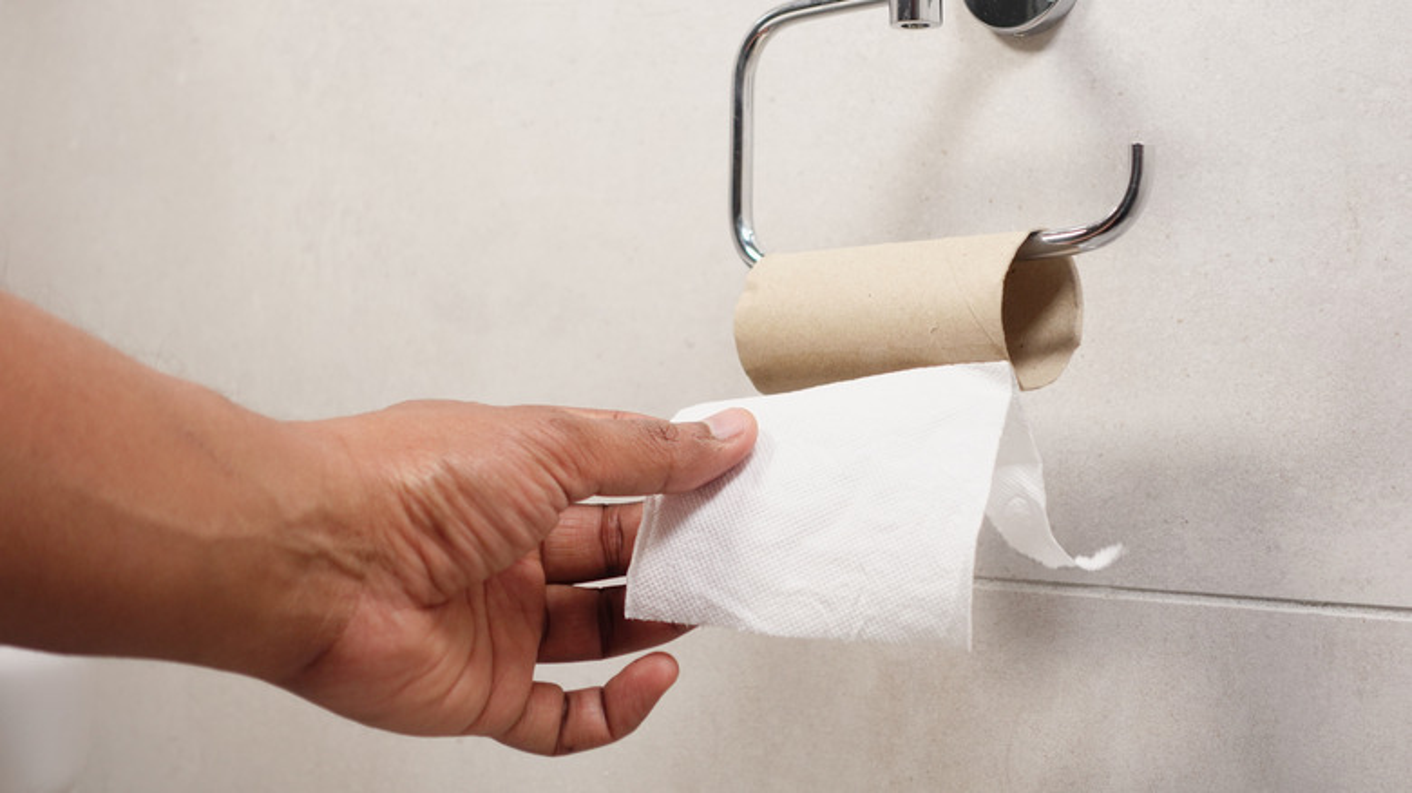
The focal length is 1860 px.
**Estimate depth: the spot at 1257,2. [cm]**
58.2 cm

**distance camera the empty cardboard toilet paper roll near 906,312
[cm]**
53.7 cm

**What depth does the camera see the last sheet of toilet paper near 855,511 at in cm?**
51.6 cm

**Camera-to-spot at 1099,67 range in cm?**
60.9 cm

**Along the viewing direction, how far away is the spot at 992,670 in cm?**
63.1 cm

